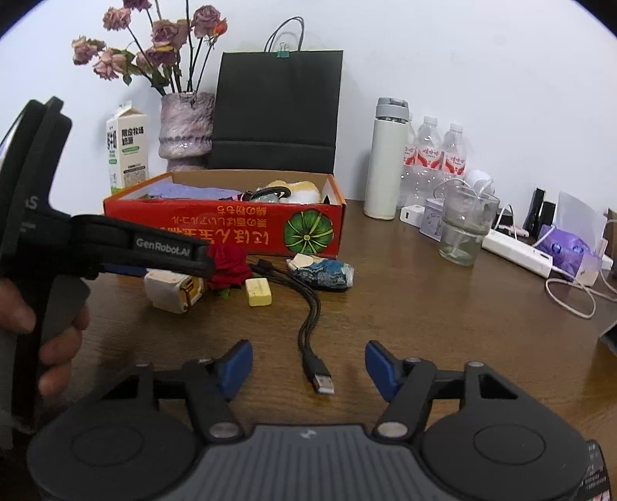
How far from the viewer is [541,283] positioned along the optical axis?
35.6cm

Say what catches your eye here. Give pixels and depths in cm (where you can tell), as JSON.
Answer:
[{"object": "power strip", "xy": [516, 251], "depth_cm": 40.2}, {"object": "milk carton", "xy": [127, 152], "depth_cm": 44.8}, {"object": "blue wrapped packet", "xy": [324, 272], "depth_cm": 28.2}, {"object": "charger", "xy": [171, 290], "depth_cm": 22.5}, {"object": "glass", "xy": [462, 231]}, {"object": "white flask", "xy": [385, 157], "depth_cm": 47.1}]

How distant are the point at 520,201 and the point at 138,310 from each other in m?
0.850

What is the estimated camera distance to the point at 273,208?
0.313 metres

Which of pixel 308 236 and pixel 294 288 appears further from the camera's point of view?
pixel 308 236

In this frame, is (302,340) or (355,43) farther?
(355,43)

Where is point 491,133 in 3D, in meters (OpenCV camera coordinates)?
(0.443, -0.353, 0.534)

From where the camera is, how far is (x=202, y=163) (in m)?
0.564

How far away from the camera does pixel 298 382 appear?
0.187 metres

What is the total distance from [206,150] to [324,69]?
11.64 inches

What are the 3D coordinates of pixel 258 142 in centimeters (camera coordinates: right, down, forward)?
(-10.0, -26.4, 51.1)

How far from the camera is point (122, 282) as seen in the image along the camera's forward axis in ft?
0.895

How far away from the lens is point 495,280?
0.348 meters

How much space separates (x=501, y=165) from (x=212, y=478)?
2.611 feet

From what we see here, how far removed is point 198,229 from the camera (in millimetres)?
328

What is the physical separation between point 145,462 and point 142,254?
125mm

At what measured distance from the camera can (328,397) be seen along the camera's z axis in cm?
17.7

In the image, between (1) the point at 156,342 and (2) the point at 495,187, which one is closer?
(1) the point at 156,342
